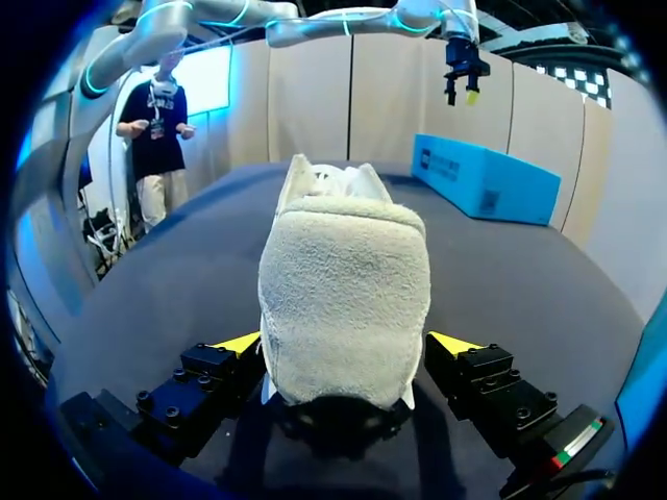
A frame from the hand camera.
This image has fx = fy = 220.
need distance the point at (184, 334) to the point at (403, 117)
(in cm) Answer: approx 185.0 cm
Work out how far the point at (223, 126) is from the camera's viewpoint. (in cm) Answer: 147.4 cm.
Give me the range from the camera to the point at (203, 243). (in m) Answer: Around 0.268 m.
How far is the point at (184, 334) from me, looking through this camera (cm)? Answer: Its depth is about 14.1 cm.
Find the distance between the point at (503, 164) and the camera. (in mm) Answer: The point at (503, 164) sits about 314 mm away.
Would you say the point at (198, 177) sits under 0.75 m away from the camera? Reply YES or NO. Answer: NO
